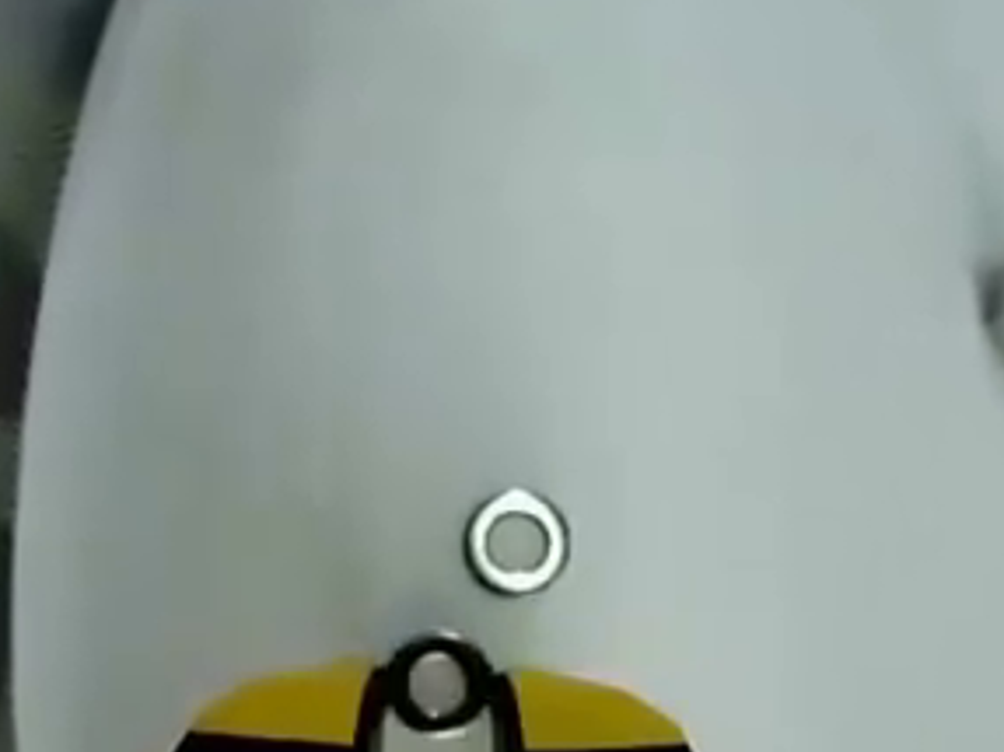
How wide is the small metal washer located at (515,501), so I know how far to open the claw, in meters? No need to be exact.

0.02 m

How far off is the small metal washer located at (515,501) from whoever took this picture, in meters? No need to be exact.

0.13 m

